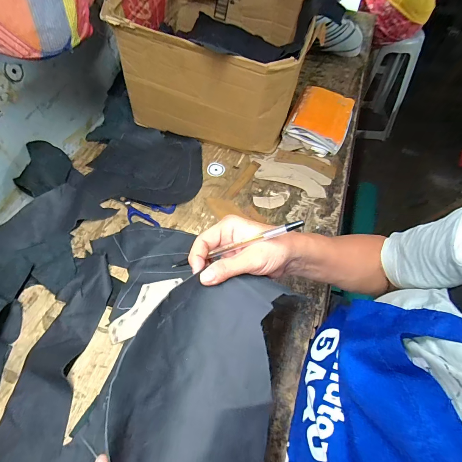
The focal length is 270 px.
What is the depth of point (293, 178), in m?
0.626
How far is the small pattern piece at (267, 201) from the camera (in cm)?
58.3
